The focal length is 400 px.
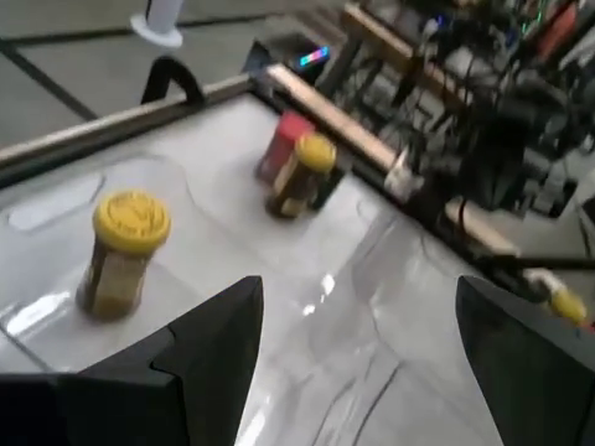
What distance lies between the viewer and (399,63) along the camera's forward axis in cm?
146.6

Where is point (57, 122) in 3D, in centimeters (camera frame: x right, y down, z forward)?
(-93.1, -39.3, 163.0)

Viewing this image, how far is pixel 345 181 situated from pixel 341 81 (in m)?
1.208

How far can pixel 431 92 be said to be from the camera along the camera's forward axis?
1.449 metres

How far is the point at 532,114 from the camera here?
423 millimetres

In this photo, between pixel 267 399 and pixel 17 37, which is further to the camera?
pixel 17 37

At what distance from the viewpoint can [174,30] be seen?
99.65 inches

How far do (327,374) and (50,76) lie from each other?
192.5 cm

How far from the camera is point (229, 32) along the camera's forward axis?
9.584 feet

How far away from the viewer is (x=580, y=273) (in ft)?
1.898

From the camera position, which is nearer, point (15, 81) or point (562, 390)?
point (562, 390)

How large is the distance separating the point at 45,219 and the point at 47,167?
6.7 cm

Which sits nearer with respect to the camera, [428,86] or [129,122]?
[129,122]

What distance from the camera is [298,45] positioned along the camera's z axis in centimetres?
190.0

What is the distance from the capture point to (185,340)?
0.070 m

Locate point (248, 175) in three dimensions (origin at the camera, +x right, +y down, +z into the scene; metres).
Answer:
(-0.065, -0.065, 0.554)

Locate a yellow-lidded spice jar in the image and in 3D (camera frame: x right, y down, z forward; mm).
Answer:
[120,248], at (-115, 17, 271)

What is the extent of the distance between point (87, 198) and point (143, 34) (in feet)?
7.563
